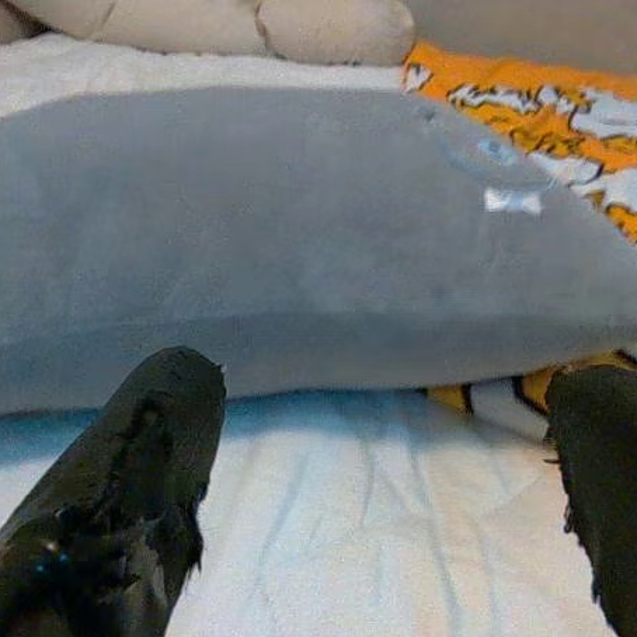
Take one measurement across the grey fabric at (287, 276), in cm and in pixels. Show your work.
Actual span ≈ 16.0 cm
Edges: (276, 91), (295, 387)
Apparent span = sqrt((295 - 276)^2 + (387 - 91)^2) = 297 px
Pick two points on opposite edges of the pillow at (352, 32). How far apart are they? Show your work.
Actual span ≈ 26.0 cm
Edges: (264, 32), (414, 32)
Apparent span = 414 - 264 = 150 px
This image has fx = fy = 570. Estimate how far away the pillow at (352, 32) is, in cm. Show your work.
Depth = focal length * actual span / apparent span = 570 * 26.0 / 150 = 98.8 cm
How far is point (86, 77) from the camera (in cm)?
82.8
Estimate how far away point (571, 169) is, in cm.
62.1
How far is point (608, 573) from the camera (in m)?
0.081
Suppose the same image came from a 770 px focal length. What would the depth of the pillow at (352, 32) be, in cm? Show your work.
Depth = focal length * actual span / apparent span = 770 * 26.0 / 150 = 133.5 cm
